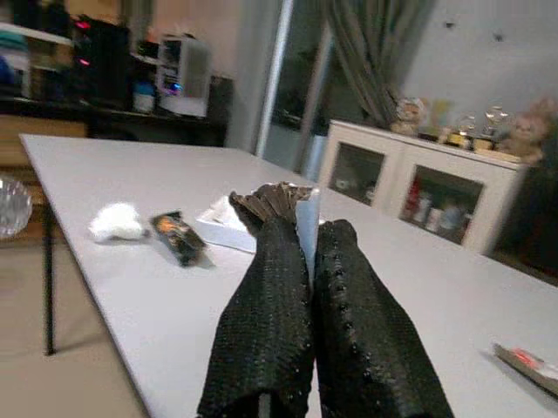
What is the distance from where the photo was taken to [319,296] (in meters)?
0.070

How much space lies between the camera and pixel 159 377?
274 millimetres

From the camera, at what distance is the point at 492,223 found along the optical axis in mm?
1053

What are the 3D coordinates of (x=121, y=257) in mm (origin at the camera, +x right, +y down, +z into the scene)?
(-195, 67, 428)

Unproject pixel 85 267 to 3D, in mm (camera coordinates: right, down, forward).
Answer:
(-221, 73, 394)

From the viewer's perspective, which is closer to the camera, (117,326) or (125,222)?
(117,326)

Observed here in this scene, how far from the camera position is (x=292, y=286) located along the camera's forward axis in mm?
65

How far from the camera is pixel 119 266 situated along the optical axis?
1.350 feet

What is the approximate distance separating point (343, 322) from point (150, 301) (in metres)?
0.344

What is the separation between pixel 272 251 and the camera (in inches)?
2.95

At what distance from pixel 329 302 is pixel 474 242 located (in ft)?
3.935

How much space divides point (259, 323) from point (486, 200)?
3.880 ft

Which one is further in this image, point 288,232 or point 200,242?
point 200,242

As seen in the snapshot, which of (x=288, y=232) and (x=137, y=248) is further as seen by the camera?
(x=137, y=248)

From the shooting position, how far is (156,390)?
26.2 cm

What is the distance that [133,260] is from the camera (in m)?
0.428

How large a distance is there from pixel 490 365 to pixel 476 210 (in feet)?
2.700
